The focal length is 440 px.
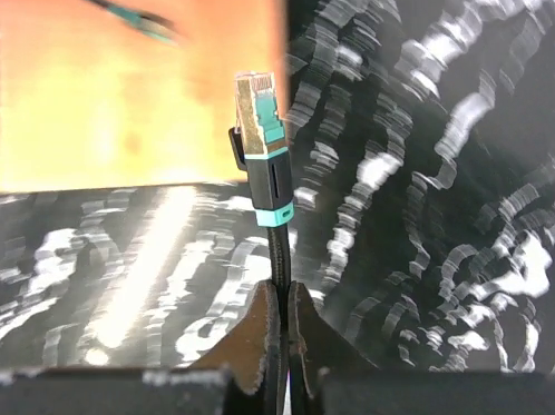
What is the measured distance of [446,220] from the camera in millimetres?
304

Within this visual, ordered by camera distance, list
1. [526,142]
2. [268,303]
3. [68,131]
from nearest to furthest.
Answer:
[268,303], [526,142], [68,131]

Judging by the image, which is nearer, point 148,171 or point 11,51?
point 148,171

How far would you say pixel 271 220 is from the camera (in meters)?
0.127

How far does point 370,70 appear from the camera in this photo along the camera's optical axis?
318mm

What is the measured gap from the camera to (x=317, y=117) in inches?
12.63

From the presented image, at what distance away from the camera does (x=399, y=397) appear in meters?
0.032

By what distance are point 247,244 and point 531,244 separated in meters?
0.200

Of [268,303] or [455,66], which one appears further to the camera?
[455,66]

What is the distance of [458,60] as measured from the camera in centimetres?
31.0

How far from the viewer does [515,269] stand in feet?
0.970

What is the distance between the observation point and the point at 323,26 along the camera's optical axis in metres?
0.324

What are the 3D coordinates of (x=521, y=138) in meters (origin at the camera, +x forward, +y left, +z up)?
(0.301, -0.170, 0.048)

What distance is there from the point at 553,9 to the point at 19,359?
47.5cm

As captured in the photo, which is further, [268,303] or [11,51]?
[11,51]

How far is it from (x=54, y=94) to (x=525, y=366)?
396mm

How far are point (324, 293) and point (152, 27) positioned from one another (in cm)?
23.1

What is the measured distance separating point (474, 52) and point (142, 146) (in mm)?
246

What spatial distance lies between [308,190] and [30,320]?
0.241 meters

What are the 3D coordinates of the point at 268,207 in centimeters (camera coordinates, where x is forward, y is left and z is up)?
(12.6, 0.3, 0.0)

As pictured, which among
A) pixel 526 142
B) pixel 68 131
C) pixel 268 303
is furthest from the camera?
pixel 68 131

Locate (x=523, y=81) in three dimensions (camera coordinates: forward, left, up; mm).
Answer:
(303, -171, 88)

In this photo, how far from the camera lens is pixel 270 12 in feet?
1.044
